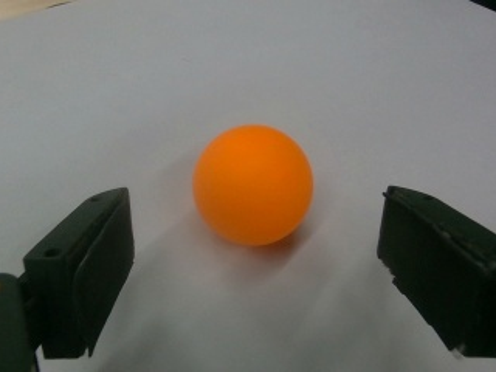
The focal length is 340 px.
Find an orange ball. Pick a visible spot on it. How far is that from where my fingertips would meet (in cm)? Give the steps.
Where the fingertips would meet: at (252, 208), depth ≈ 11.4 cm
Orange ball: at (251, 185), depth ≈ 9.7 cm
Forward = object depth - fingertip depth = 9.7 - 11.4 = -1.7 cm
Right of the fingertips ≈ -0.1 cm
Down from the fingertips ≈ -0.8 cm
Total distance = sqrt(forward^2 + right^2 + down^2) = sqrt((-1.7)^2 + (-0.1)^2 + (-0.8)^2) = 1.9 cm
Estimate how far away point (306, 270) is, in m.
0.118
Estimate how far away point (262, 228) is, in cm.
10.3
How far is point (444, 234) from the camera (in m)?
0.069
